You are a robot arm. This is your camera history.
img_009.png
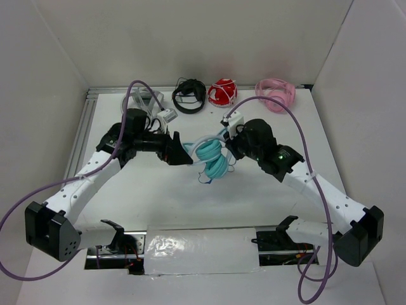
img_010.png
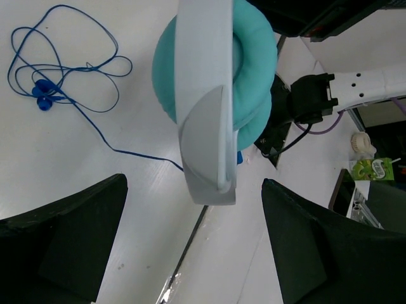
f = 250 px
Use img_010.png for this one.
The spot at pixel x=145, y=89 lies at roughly 39.5 centimeters from the camera.
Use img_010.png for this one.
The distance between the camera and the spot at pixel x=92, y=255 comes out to 11.0 centimeters.
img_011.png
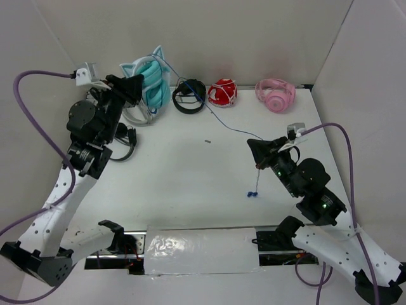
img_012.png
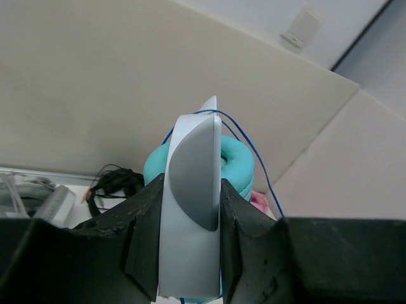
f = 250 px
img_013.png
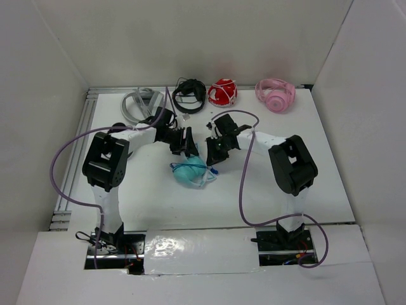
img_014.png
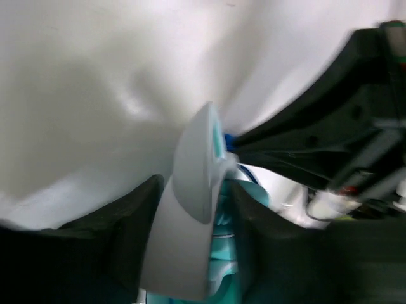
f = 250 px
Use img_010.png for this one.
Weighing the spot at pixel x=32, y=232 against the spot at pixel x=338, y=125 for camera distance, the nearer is the spot at pixel x=32, y=232.
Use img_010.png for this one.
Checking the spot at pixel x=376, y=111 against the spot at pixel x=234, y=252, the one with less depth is the spot at pixel x=234, y=252.
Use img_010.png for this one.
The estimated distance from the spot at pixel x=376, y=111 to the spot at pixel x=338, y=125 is 262.5 centimeters.
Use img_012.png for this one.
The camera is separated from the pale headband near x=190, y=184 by 11.9 centimeters.
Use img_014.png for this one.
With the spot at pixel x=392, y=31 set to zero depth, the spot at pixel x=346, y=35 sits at 24.8 centimeters.
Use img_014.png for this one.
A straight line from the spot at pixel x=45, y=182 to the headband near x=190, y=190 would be 8.2 centimeters long.
